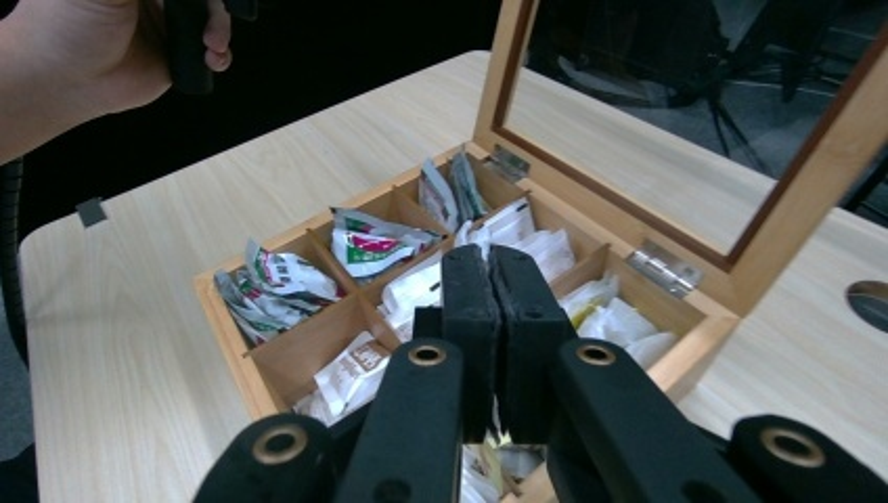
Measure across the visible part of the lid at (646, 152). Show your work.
True size ≈ 23.5 cm
Edges: (476, 142), (866, 167)
Size in pixels = √((866 − 476)² + (167 − 142)²) = 391 px
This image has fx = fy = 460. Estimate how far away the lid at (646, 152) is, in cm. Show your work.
Depth = focal length × true size ÷ size in pixels = 460 × 23.5 ÷ 391 = 27.6 cm
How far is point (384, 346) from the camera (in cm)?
27.2
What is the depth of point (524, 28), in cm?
31.0
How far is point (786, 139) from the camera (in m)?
0.21
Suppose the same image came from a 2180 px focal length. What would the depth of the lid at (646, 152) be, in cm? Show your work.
Depth = focal length × true size ÷ size in pixels = 2180 × 23.5 ÷ 391 = 131.0 cm
